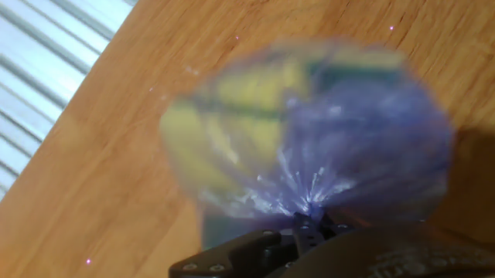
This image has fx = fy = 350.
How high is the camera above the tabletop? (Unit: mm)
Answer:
365 mm
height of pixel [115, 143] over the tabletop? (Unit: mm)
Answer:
0 mm
